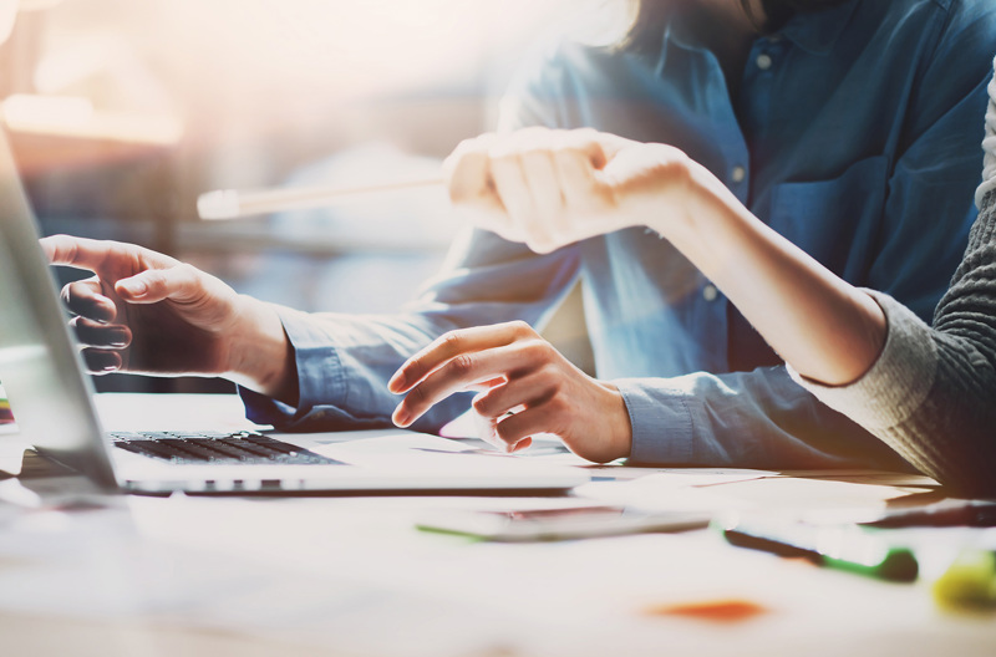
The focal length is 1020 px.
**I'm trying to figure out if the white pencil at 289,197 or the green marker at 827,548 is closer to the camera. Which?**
the green marker

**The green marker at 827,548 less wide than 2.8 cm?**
yes

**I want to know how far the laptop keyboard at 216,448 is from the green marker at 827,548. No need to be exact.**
around 34 cm

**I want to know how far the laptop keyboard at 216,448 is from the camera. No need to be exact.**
around 57 cm

